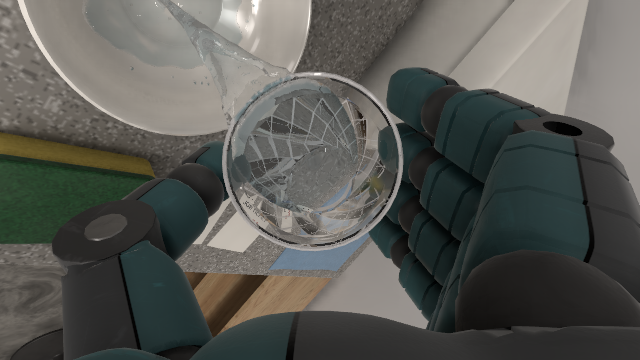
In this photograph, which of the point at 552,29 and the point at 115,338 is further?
the point at 552,29

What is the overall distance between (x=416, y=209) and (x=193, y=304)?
0.351ft

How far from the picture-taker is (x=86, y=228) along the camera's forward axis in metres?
0.106

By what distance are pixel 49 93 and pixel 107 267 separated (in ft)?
0.533

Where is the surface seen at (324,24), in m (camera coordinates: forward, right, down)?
(0.267, 0.004, -0.135)

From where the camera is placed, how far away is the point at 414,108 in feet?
0.431

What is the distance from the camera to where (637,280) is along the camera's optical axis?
47 millimetres

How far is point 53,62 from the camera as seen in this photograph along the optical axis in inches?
5.41

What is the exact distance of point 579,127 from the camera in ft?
0.295

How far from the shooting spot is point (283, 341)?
0.032m

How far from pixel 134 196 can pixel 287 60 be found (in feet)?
0.444

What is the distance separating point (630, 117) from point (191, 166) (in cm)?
57.1

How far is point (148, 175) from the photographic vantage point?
23.1cm

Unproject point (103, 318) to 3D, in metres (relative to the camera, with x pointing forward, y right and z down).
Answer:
(0.079, -0.056, 0.036)

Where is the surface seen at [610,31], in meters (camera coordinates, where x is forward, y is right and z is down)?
(0.334, 0.317, -0.162)

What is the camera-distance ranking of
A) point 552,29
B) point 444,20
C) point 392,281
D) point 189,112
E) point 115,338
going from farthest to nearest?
point 392,281
point 444,20
point 552,29
point 189,112
point 115,338

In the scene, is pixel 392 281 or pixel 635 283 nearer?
pixel 635 283

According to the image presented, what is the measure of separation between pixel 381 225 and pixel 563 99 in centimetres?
35.5

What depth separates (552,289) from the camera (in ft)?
0.145

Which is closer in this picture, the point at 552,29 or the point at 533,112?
the point at 533,112

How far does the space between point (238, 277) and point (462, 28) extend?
1.067m

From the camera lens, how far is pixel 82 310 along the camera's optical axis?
8.2cm

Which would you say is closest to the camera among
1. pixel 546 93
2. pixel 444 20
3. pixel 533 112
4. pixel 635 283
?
pixel 635 283
